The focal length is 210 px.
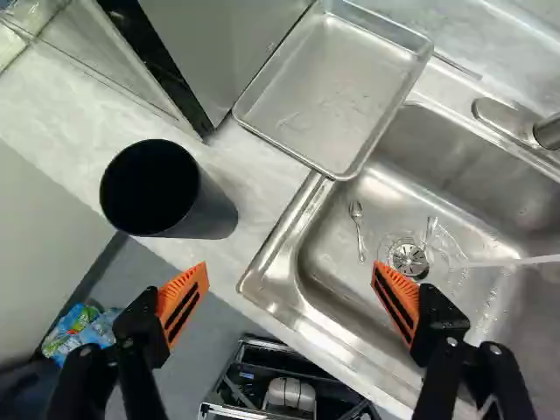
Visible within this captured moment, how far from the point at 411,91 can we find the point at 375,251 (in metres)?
0.362

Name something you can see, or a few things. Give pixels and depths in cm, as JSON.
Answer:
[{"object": "drain", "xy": [409, 256], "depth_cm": 54.5}]

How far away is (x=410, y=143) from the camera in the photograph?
457 mm

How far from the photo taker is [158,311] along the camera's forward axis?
0.121 metres

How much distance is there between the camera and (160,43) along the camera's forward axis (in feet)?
0.636

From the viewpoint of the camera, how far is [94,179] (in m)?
0.382

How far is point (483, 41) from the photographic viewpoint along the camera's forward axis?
1.130 feet

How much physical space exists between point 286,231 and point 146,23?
288 mm

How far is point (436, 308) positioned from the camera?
0.114 m

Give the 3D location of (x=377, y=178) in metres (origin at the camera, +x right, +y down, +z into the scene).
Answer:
(0.238, -0.110, 0.557)

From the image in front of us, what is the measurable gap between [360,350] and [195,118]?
1.374 feet

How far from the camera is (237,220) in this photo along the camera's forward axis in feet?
1.123

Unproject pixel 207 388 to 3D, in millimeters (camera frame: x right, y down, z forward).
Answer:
(-419, 879, 1077)

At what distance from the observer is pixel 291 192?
363mm

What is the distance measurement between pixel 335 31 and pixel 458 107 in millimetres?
273

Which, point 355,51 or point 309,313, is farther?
point 355,51

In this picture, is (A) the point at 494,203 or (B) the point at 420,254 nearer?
(A) the point at 494,203

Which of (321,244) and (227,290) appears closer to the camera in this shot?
(227,290)
